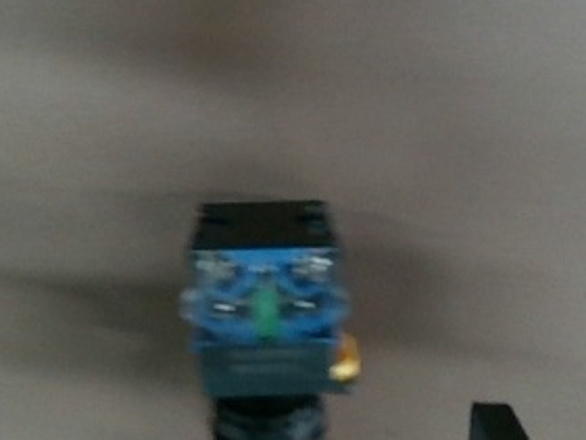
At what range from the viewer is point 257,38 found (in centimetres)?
18.7

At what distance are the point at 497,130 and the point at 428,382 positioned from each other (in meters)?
0.073

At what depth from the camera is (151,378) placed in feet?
0.736

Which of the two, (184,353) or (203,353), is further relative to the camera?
(184,353)

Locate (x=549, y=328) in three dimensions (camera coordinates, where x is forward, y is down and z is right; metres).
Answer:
(0.220, 0.028, 0.069)

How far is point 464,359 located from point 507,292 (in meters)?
0.023

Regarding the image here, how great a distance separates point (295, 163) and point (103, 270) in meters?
0.057

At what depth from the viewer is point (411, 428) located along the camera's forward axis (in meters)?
0.232

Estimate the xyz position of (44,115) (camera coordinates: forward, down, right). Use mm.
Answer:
(194, -25, -60)

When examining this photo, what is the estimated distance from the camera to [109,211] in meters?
0.205

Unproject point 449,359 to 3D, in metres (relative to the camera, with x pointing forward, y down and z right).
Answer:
(0.224, 0.037, 0.042)

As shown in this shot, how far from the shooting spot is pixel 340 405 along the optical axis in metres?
0.229

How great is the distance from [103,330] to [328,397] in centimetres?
6.4

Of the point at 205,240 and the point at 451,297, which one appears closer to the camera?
the point at 205,240

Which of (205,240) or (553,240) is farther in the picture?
(553,240)

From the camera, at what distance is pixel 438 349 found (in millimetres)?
222

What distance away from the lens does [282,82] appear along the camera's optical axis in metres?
0.192

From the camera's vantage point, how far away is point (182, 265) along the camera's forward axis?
0.211m

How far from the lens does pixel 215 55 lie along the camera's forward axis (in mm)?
189

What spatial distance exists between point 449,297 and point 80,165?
0.101 metres

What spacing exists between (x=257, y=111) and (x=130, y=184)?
0.122ft
